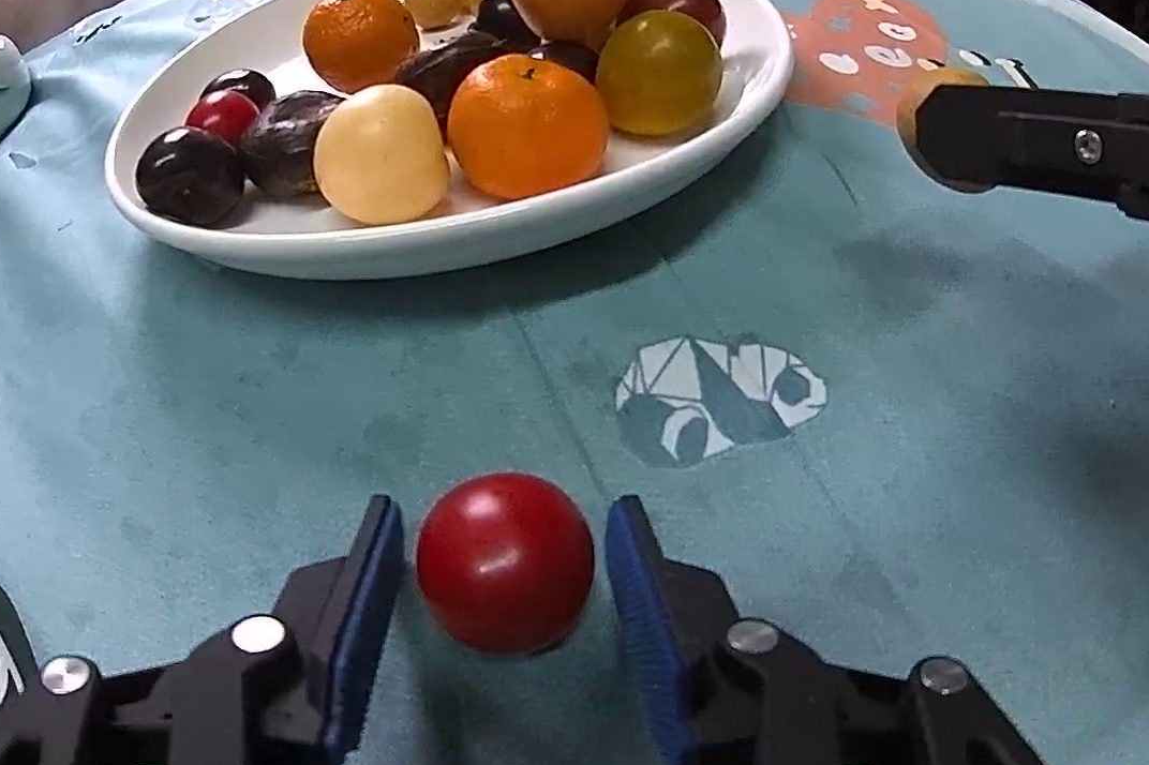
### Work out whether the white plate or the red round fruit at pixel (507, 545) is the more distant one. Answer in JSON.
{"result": "white plate"}

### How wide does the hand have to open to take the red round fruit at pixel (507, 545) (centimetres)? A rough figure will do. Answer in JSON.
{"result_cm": 3}

